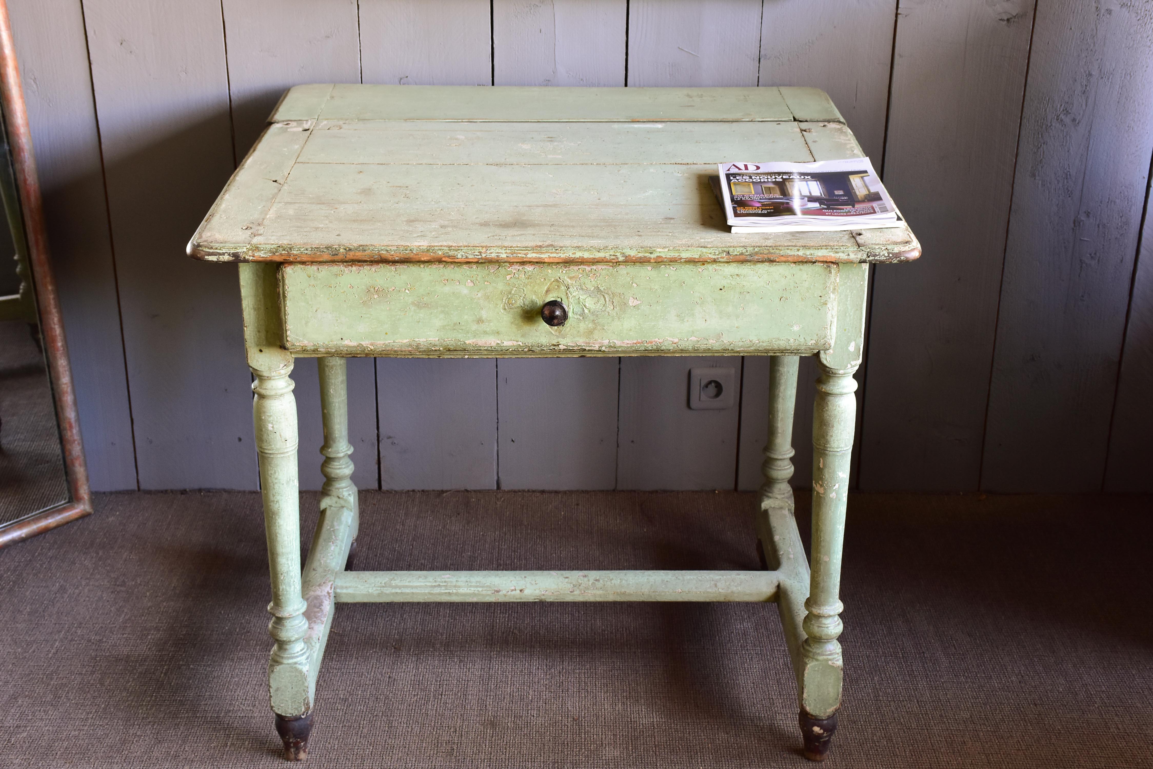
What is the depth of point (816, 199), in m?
1.347
